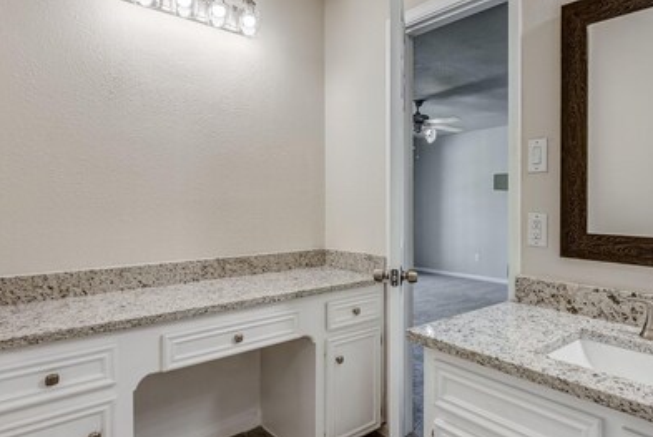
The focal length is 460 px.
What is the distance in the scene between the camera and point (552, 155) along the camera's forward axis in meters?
1.49

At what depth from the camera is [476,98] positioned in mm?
4700

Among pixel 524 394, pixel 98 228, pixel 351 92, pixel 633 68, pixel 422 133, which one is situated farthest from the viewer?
pixel 422 133

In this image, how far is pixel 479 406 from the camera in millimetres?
1173

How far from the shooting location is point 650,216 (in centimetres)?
125

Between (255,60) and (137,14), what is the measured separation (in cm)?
55

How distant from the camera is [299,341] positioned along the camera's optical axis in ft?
7.19

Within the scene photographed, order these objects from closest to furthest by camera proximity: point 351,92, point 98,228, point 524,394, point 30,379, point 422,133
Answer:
point 524,394
point 30,379
point 98,228
point 351,92
point 422,133

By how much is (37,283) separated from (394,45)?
5.22 ft

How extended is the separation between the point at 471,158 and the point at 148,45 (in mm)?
5562

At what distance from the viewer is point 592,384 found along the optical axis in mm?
912

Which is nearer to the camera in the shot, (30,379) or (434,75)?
(30,379)

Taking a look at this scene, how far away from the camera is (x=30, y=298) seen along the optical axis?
189cm

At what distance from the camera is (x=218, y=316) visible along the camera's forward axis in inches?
72.5

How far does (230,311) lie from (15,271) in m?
0.77

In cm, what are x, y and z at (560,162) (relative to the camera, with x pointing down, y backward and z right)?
(-20, -146, 81)

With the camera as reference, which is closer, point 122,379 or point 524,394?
point 524,394

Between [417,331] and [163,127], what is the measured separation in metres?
1.46

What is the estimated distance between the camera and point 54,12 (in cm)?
187

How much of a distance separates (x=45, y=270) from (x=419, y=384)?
6.57 feet

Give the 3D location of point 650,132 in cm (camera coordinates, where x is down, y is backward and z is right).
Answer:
(-26, -124, 98)

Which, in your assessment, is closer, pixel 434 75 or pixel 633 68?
pixel 633 68

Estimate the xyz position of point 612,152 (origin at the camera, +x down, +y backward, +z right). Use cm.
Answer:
(-21, -133, 91)
